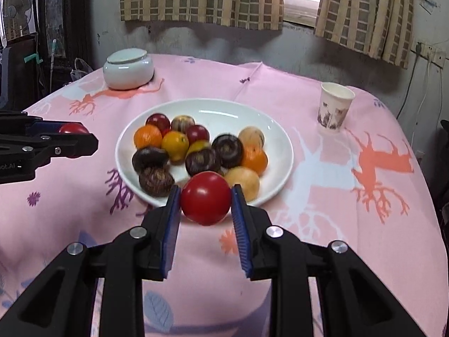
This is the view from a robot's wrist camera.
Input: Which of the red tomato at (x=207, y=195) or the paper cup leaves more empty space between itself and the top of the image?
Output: the red tomato
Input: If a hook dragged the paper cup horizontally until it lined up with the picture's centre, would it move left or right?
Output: left
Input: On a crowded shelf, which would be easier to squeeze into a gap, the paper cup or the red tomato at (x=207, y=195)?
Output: the red tomato
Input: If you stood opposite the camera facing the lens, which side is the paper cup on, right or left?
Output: left
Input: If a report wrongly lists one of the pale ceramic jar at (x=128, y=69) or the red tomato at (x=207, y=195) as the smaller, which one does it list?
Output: the pale ceramic jar
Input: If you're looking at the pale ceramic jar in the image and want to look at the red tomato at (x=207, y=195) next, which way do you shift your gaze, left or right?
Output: right
